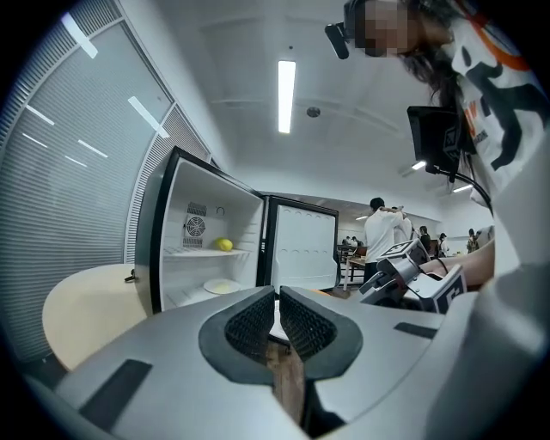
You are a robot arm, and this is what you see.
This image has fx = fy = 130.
Point (262, 114) nearer to the lens than point (202, 108)? Yes or no?
no
Point (363, 166) nearer to the lens than point (333, 264)? Yes or no?
no
Point (281, 241) nearer to the lens than point (229, 127)? Yes or no?
yes
I'd like the distance from the camera to point (375, 119). Give it in meters. Tell me briefly.
1.92 meters from the camera.
Kindly provide the distance between point (363, 166) and point (375, 119). Give it in meters. Tell me briefly.
Roughly 1.20 meters in a straight line.
